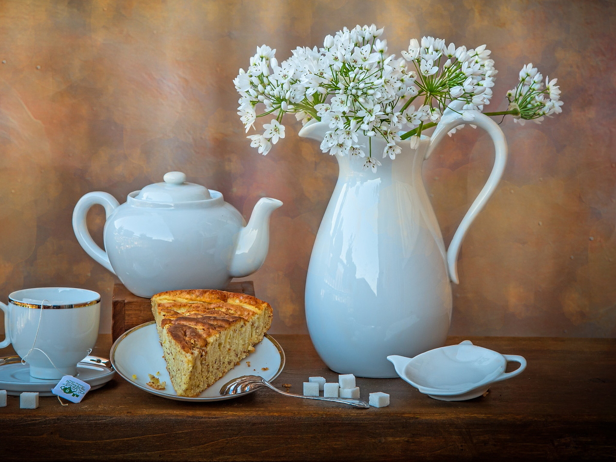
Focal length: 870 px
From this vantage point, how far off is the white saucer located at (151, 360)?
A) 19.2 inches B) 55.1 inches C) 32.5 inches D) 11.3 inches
C)
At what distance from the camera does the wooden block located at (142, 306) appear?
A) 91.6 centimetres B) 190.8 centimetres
A)
